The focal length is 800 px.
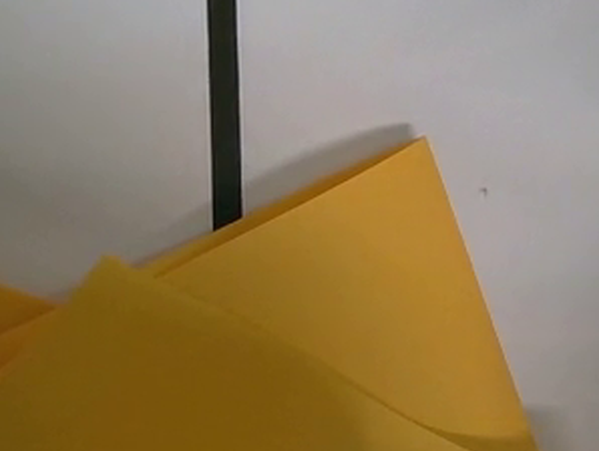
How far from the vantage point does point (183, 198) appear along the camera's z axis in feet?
0.299

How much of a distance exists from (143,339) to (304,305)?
21mm

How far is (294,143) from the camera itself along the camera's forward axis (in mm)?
101

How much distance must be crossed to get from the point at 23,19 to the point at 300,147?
35 millimetres

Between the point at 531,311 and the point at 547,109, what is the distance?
3.4cm

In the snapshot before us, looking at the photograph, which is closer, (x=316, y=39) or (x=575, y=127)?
(x=316, y=39)

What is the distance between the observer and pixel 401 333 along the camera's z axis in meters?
0.104

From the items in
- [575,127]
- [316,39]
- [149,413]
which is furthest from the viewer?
[575,127]

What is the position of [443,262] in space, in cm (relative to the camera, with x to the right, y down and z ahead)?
(2.0, 0.5, 10.9)

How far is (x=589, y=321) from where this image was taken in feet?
0.437

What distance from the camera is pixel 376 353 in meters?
0.102

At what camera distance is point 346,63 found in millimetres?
107

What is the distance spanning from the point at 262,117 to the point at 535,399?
2.51 inches

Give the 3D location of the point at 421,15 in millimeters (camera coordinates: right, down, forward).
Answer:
(18, -30, 116)

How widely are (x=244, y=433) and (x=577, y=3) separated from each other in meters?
0.098

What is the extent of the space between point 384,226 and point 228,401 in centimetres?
3.2

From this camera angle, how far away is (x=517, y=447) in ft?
0.376

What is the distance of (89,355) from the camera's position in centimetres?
8.0

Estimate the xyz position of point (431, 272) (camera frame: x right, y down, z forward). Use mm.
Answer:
(18, 7, 108)

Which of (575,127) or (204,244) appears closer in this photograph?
(204,244)

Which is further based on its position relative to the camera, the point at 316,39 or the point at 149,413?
the point at 316,39

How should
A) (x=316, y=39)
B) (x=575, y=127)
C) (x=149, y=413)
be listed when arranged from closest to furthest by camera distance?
(x=149, y=413), (x=316, y=39), (x=575, y=127)

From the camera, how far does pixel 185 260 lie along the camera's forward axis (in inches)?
3.48
